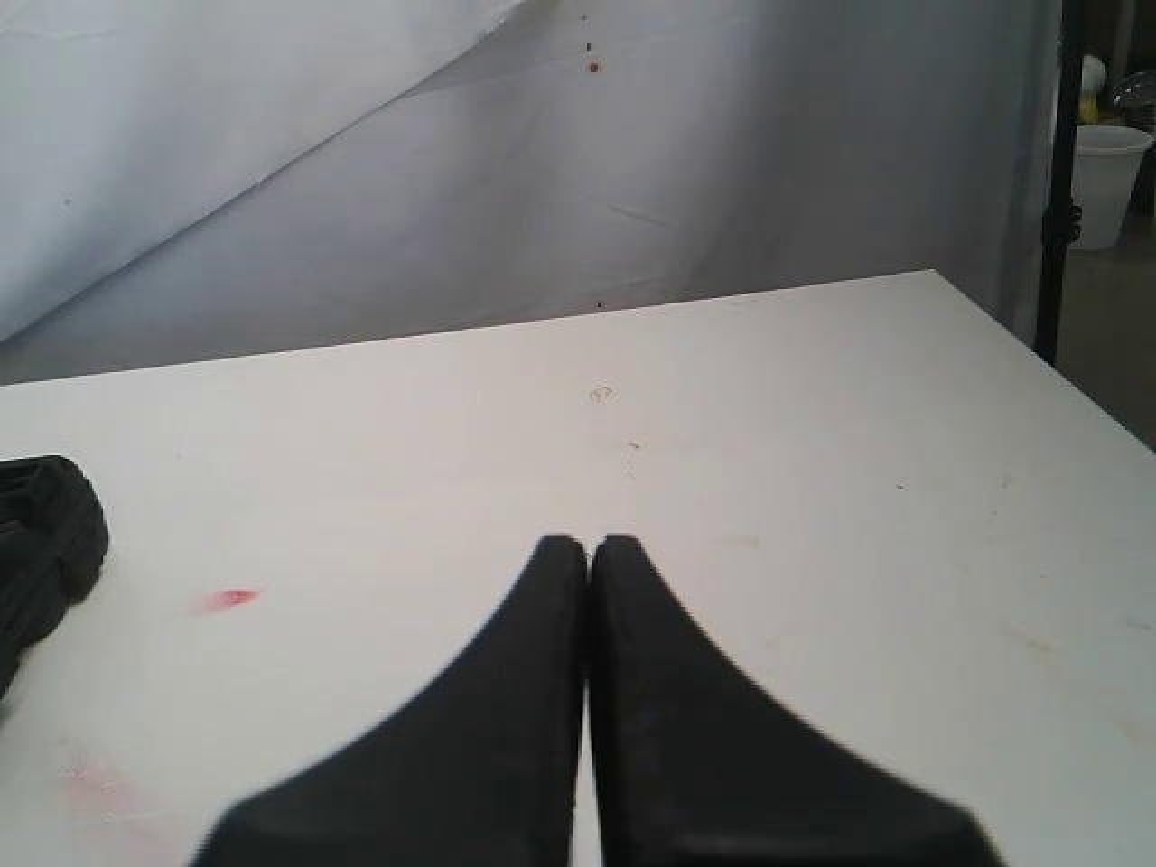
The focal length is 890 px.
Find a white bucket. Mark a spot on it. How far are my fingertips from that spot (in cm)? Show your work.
Where the fingertips would meet: at (587, 648), depth ~ 12.0 cm
White bucket: at (1109, 152), depth ~ 241.3 cm
Forward = object depth - fingertip depth = 241.3 - 12.0 = 229.3 cm
Right of the fingertips ~ 143.2 cm
Down from the fingertips ~ -69.3 cm
Straight-line distance = sqrt(forward**2 + right**2 + down**2) = sqrt(229.3**2 + 143.2**2 + (-69.3)**2) = 279.1 cm
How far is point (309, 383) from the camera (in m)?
0.638
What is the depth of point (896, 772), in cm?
32.2
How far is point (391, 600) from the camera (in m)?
0.429
